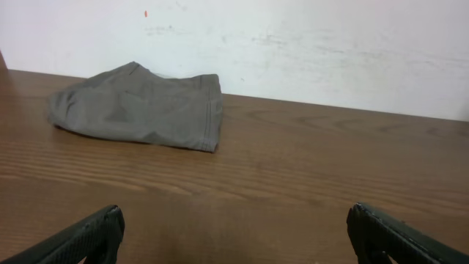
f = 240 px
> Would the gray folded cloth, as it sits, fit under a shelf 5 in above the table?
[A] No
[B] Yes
B
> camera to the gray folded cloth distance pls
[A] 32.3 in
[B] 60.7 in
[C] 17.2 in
C
